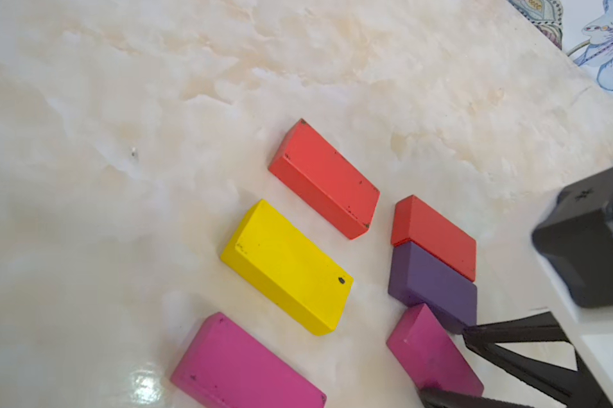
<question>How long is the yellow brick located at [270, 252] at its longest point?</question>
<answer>Around 62 mm</answer>
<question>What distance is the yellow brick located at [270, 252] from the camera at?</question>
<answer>Around 192 mm</answer>
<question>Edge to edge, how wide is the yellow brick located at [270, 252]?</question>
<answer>Around 32 mm</answer>
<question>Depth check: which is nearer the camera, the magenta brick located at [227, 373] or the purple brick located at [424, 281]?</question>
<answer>The magenta brick</answer>
